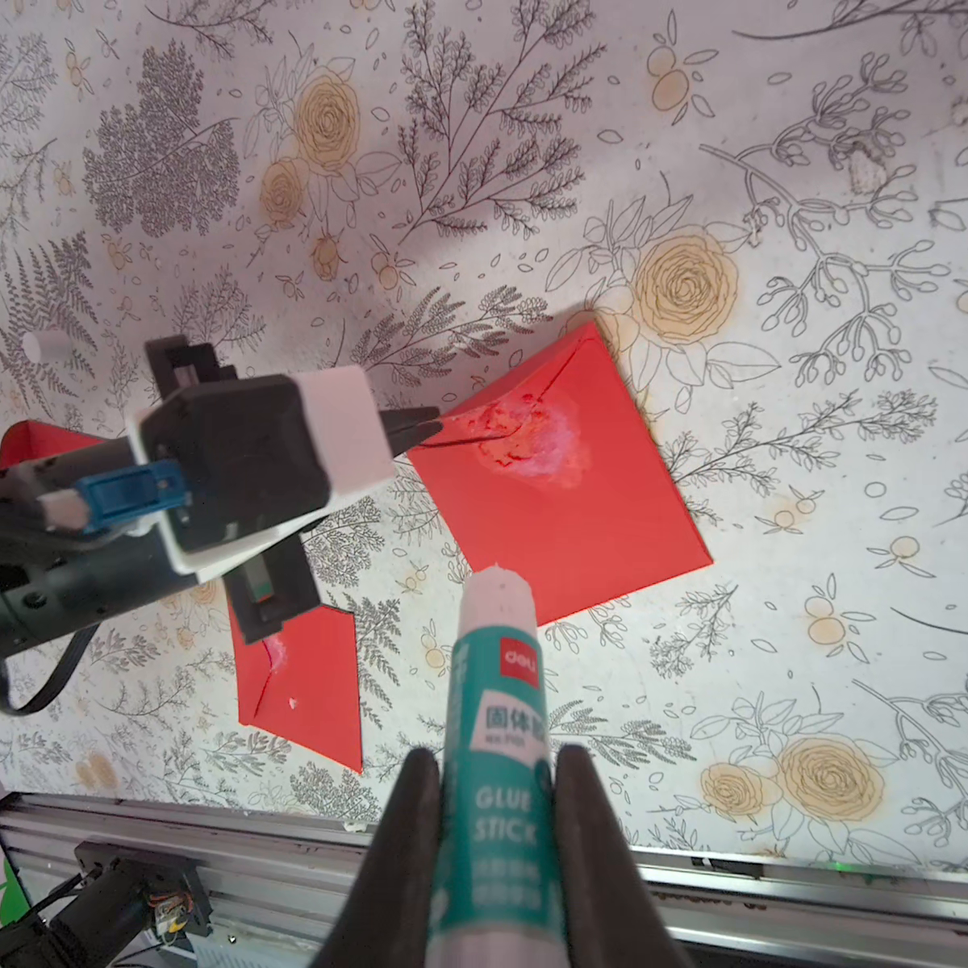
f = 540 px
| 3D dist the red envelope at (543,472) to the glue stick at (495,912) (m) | 0.194 |
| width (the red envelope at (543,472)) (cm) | 10.8 |
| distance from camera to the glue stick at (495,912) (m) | 0.063 |
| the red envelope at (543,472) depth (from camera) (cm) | 24.9 |
